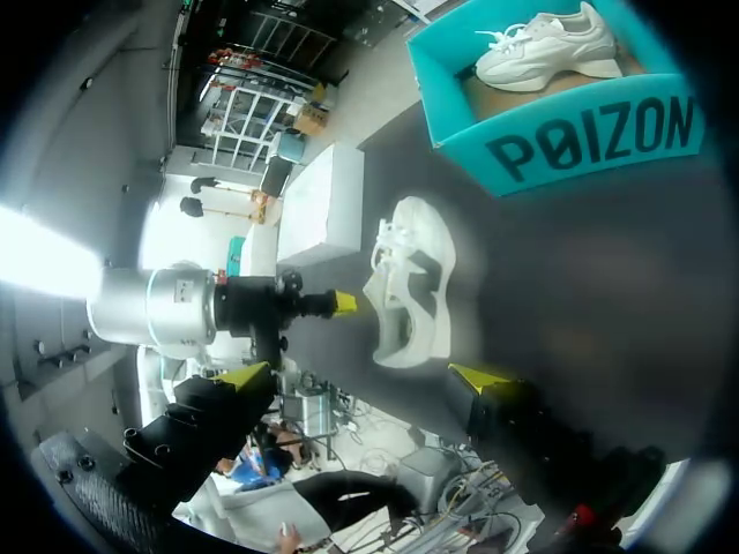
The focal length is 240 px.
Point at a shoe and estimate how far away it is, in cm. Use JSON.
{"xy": [413, 254], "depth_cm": 36.8}
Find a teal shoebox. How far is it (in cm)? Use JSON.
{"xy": [535, 124], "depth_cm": 15.2}
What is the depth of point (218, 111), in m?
2.931
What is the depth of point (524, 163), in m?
0.217
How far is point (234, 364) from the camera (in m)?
3.329
